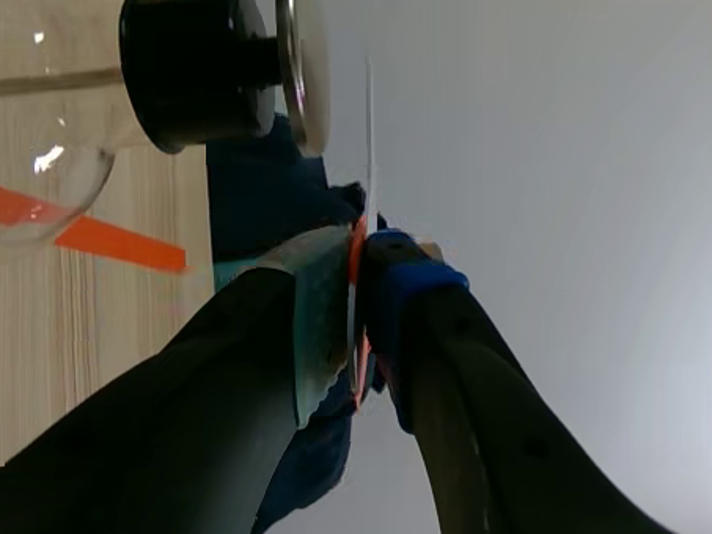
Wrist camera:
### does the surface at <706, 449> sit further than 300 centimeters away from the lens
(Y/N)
N

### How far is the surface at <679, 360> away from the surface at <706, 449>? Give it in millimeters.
385 millimeters

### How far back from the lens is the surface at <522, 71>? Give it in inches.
37.7 inches

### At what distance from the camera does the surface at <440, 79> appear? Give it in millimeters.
970 millimeters

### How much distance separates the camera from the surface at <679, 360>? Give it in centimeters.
133.1 centimeters

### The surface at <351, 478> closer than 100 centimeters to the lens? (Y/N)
N

